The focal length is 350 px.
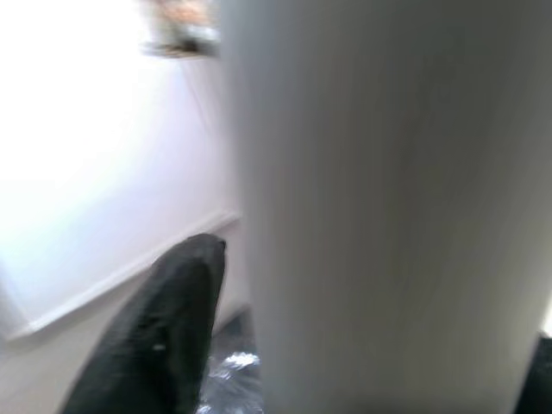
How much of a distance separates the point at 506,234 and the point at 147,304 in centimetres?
6.2

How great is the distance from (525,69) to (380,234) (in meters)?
0.03

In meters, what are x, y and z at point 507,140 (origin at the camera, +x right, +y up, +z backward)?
(0.028, 0.008, -0.042)

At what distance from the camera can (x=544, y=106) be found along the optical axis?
0.132ft

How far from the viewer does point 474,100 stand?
39 millimetres

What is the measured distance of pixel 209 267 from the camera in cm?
8.3

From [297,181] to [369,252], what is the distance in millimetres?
14

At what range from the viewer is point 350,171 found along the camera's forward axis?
0.147ft

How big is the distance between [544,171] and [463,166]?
0.01m

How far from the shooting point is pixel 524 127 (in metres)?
0.04

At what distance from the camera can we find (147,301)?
6.7 centimetres

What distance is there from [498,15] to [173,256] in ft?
0.24

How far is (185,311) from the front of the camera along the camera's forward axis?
7.1cm

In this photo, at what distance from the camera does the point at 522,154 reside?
4.3cm

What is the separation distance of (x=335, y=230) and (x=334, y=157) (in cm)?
1.0

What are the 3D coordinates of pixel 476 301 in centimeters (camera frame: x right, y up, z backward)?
(3.1, -1.5, -5.4)

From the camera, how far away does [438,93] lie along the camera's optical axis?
0.04 meters

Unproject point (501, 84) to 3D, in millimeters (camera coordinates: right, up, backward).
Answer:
(25, 13, -39)
